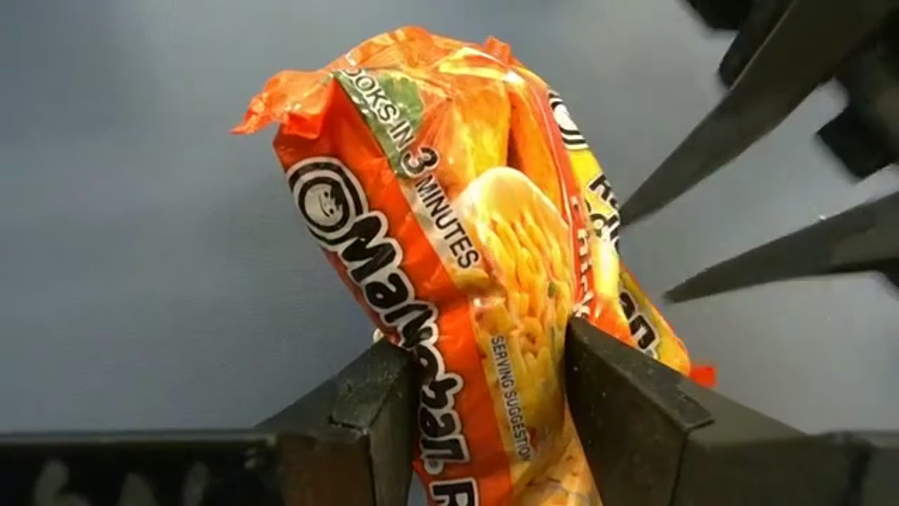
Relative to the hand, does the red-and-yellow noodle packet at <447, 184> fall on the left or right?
left

